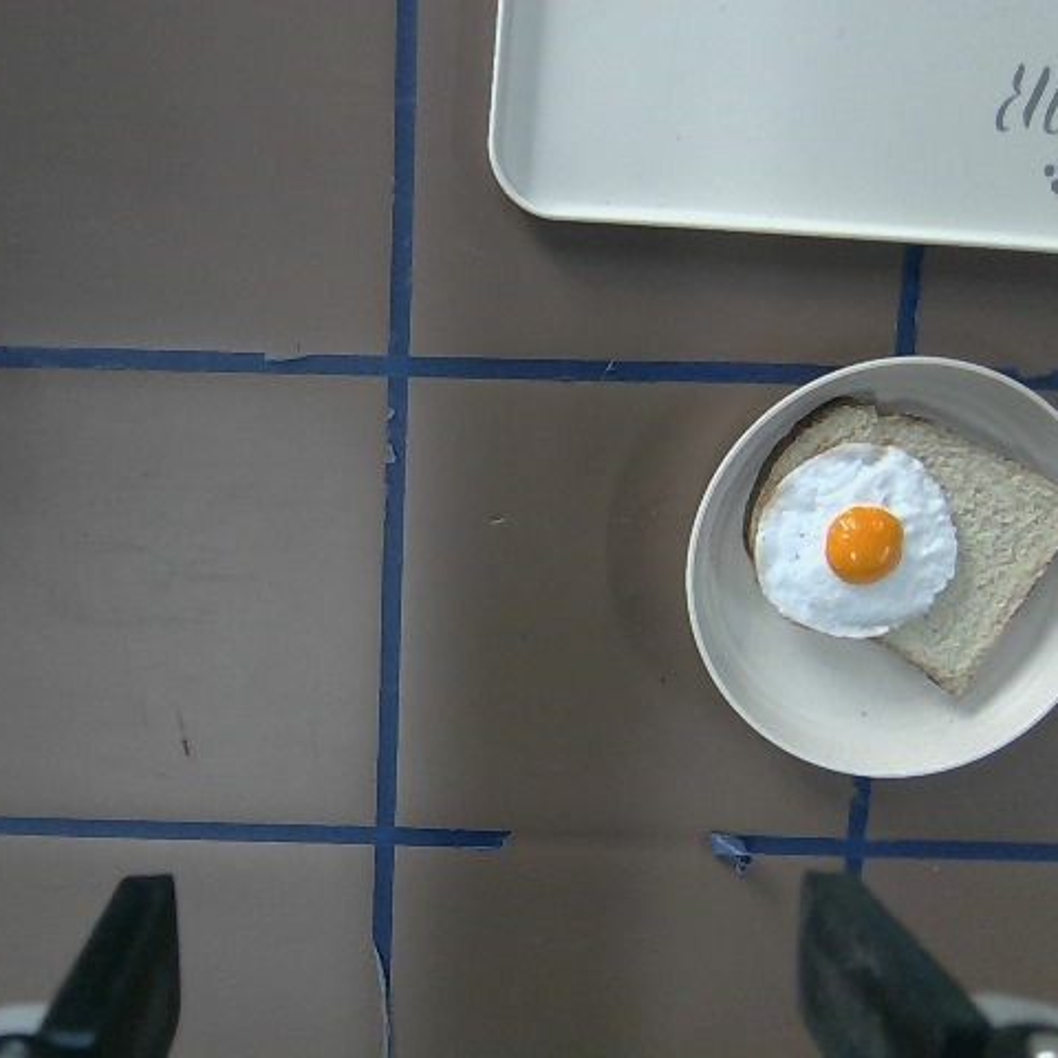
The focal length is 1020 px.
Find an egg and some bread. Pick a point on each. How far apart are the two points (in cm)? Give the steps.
Egg: at (858, 538), depth ≈ 46.5 cm
Bread: at (1015, 519), depth ≈ 47.5 cm
Difference across the image ≈ 7.8 cm
Depth difference = 47.5 - 46.5 = 1.0 cm
Straight-line distance = √(difference across the image² + depth difference²) = √(7.8² + 1.0²) = 7.9 cm
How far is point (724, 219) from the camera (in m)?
0.474
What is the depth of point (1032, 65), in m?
0.465
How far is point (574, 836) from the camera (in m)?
0.524
